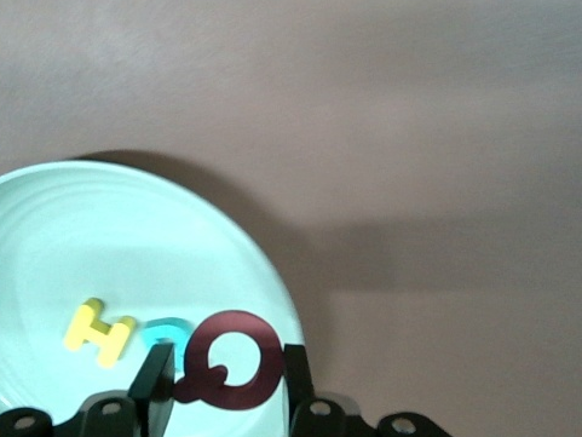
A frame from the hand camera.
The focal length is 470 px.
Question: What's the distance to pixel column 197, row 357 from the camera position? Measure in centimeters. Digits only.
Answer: 14.9

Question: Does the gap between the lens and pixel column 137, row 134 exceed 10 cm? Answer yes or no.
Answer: yes

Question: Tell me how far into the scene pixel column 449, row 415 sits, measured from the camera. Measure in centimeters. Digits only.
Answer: 26.5

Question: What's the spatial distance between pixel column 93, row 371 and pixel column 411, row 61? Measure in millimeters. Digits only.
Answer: 234

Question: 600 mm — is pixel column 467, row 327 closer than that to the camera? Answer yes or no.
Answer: yes

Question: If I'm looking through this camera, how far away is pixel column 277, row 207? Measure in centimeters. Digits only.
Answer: 22.9

